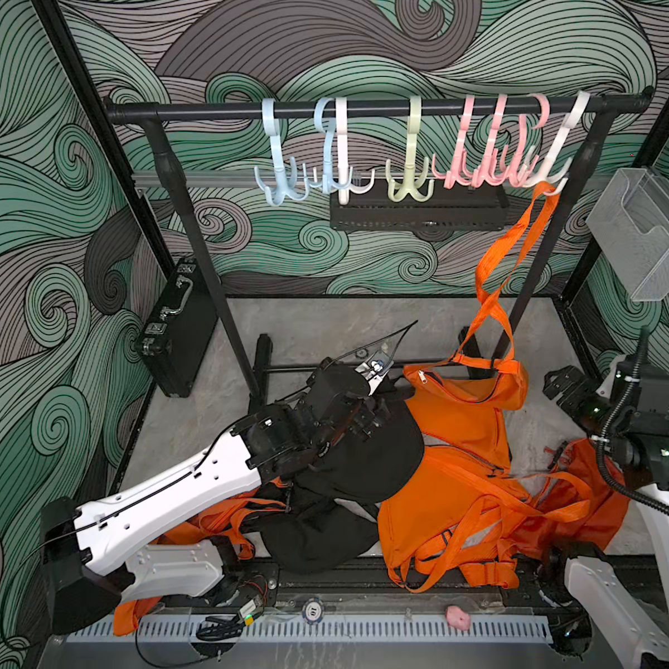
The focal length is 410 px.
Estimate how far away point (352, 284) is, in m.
1.254
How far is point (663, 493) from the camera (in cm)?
45.3
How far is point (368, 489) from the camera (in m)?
0.821
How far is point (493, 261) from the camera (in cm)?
64.3
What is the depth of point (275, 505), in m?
0.805
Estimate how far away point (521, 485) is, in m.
0.861
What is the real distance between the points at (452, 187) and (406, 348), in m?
0.614
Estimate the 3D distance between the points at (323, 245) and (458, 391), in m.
0.565
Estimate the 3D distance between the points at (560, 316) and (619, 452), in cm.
77.7
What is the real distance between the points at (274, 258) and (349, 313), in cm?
27.4
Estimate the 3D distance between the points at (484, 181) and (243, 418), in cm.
45.6
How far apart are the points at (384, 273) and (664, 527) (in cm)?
91.4
